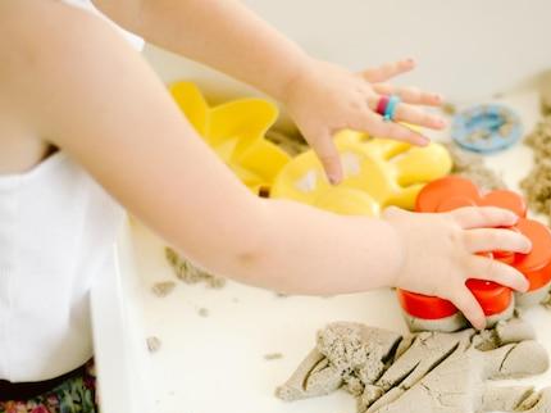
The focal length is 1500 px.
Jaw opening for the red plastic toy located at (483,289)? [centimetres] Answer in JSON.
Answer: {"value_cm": 9.8}
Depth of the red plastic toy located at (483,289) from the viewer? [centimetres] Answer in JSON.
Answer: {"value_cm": 93.7}
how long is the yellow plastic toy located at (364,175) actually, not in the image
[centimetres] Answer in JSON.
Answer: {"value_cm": 12.6}
